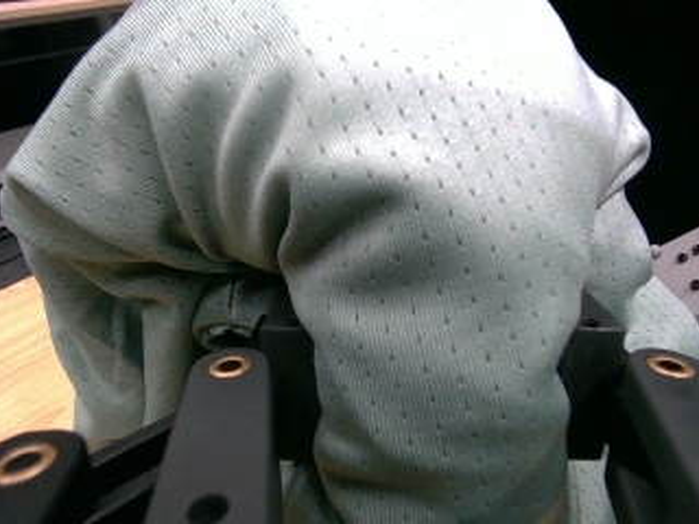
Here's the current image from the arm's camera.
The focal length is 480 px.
Check whether the distance from the camera to the spot at pixel (263, 223) is below 3.8 cm. Reply YES or NO. -> NO
Has the spot at pixel (507, 167) got more than 13 cm of space between it and the camera? Reply YES or NO. -> NO
Can you tell how far the spot at pixel (416, 442) is from the camera? -> 6.9 cm
